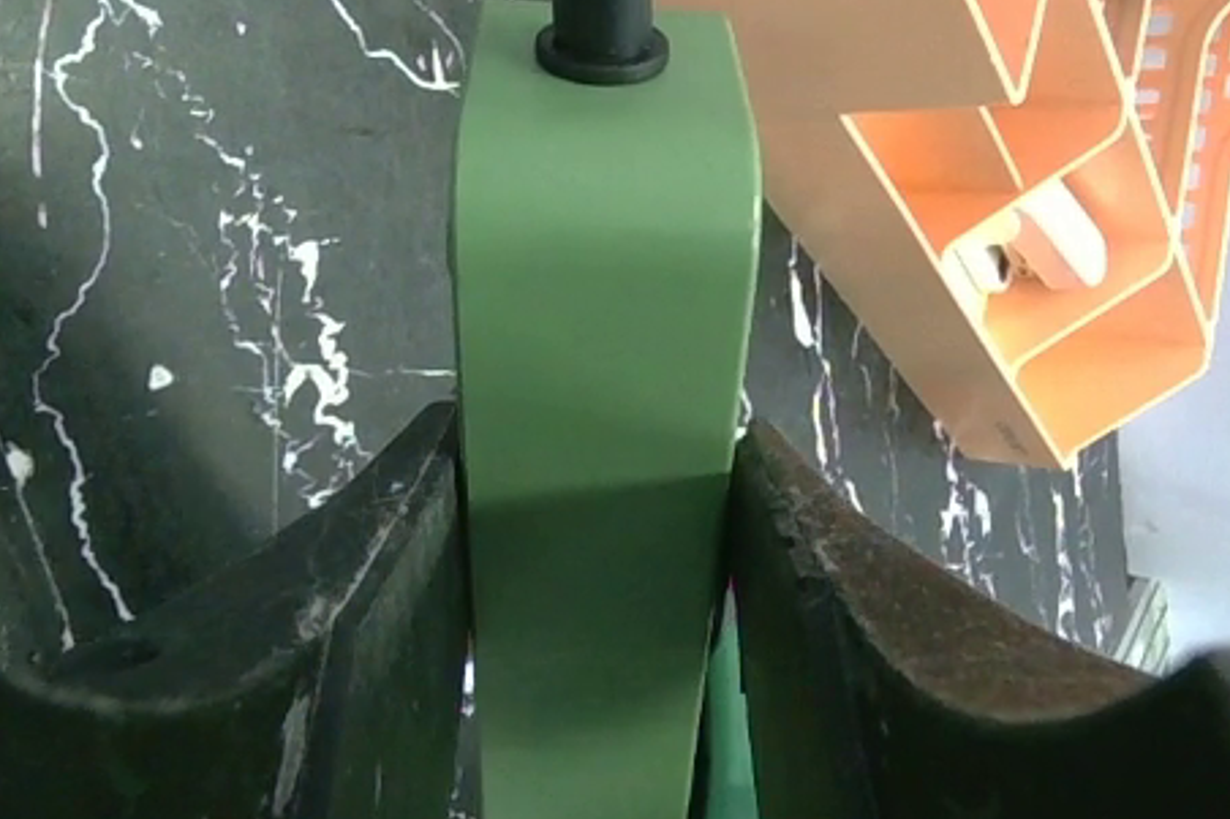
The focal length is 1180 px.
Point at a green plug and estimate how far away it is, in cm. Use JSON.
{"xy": [602, 170], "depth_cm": 10.6}
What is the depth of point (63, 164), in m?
0.185
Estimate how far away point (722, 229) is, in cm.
10.6
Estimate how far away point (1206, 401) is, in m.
0.707
